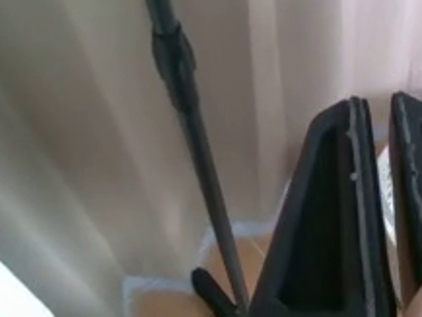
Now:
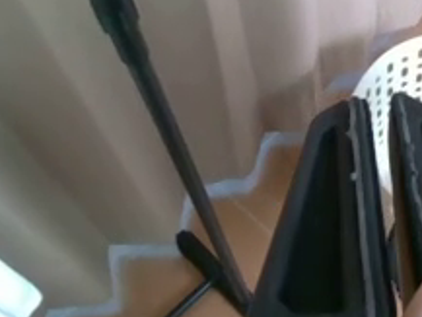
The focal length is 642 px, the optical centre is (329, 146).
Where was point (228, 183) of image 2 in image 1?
[249, 225]
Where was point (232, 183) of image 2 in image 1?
[253, 226]
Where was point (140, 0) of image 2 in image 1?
[188, 43]
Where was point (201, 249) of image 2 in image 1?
[215, 289]
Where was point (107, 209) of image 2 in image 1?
[129, 240]
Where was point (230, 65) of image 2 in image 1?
[264, 110]
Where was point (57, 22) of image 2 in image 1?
[108, 58]
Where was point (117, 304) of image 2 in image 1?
out of view
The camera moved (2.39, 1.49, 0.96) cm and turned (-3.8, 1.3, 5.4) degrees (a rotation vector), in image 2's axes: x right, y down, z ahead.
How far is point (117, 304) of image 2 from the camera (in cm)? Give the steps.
In image 1: out of view, so can't triangulate
Depth: about 121.9 cm
